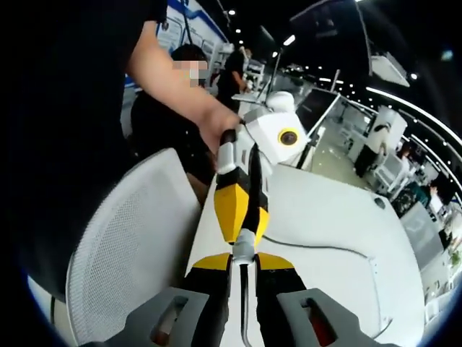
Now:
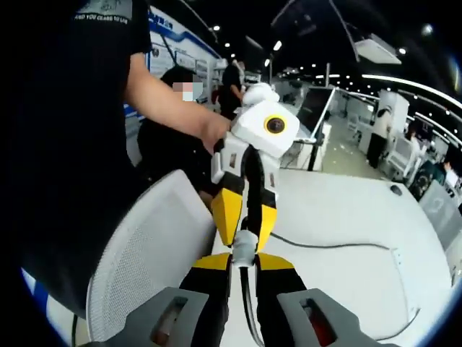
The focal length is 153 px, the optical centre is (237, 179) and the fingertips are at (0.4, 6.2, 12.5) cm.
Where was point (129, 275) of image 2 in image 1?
[110, 256]
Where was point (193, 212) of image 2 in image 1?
[180, 194]
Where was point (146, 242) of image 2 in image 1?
[130, 221]
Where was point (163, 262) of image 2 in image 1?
[146, 244]
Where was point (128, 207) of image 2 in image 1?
[115, 183]
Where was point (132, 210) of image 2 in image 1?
[118, 185]
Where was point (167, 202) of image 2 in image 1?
[155, 181]
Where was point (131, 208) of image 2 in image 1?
[117, 184]
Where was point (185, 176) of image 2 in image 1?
[176, 156]
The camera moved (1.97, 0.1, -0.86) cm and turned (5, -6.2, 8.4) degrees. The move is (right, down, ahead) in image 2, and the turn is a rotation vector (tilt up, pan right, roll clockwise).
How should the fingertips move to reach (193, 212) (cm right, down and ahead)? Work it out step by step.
Same point in image 1: (180, 194)
Lens distortion: small
Corrected for the turn = (180, 194) rotated by (-5, 6.2, -8.4) degrees = (201, 214)
Shift in x = 201 - 193 = 8 px, too small to triangulate
Depth ≈ 36.6 cm
Right of the camera ≈ -11.2 cm
Down from the camera ≈ 8.2 cm
From the fingertips = (right, down, depth) - fingertips = (-11.2, 8.2, 36.6) - (0.4, 6.2, 12.5) = (-11.6, 2.0, 24.1) cm
If I closed now, would that point be between the fingertips? no
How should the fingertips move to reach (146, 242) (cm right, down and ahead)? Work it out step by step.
Same point in image 1: (130, 221)
Lens distortion: too large to triangulate
Depth ≈ 22.9 cm
Right of the camera ≈ -17.0 cm
Down from the camera ≈ 11.7 cm
From the fingertips = (right, down, depth) - fingertips = (-17.0, 11.7, 22.9) - (0.4, 6.2, 12.5) = (-17.4, 5.5, 10.4) cm
If I closed now, would that point be between the fingertips? no
